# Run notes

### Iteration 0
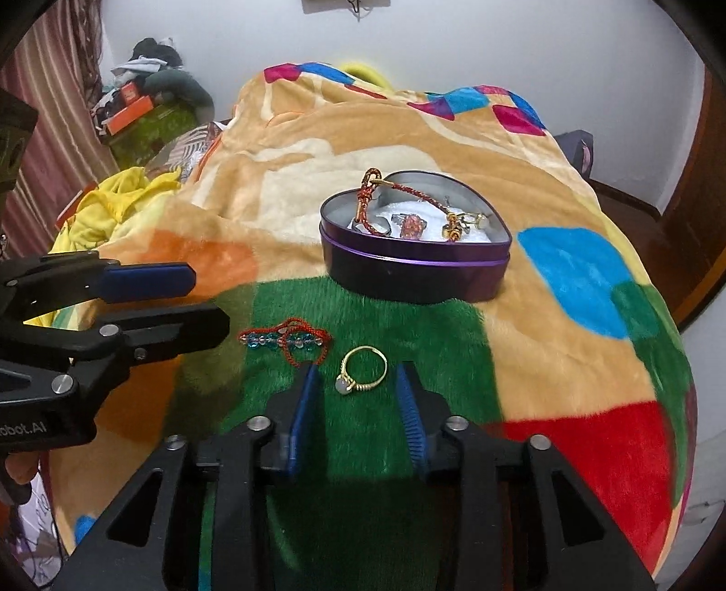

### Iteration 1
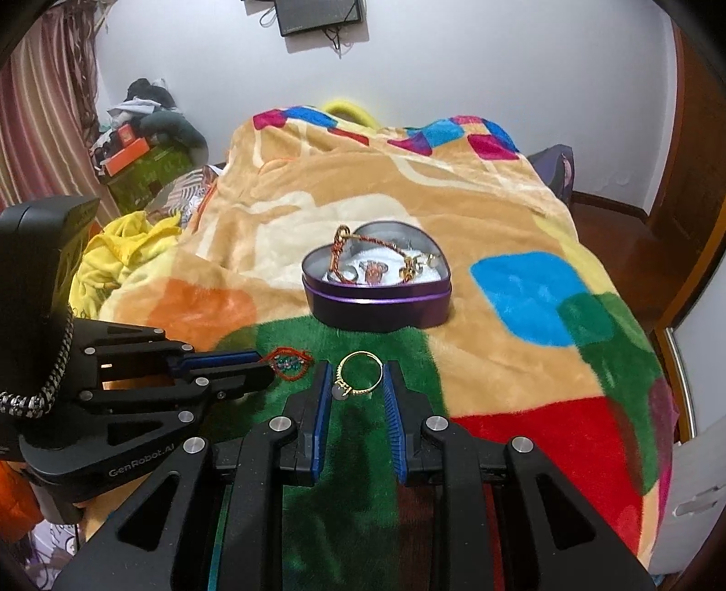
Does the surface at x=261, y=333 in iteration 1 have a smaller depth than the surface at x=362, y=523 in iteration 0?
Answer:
No
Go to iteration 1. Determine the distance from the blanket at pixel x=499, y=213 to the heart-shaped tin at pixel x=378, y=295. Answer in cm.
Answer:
19.4 cm
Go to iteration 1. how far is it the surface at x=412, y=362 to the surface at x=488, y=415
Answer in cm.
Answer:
5.4 cm
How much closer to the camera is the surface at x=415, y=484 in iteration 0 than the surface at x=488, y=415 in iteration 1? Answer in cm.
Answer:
3.9 cm
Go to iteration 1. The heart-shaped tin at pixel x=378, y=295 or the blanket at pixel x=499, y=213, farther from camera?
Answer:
The blanket
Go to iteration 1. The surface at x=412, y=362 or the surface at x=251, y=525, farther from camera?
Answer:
The surface at x=412, y=362
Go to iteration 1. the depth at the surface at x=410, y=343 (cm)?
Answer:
16.5 cm
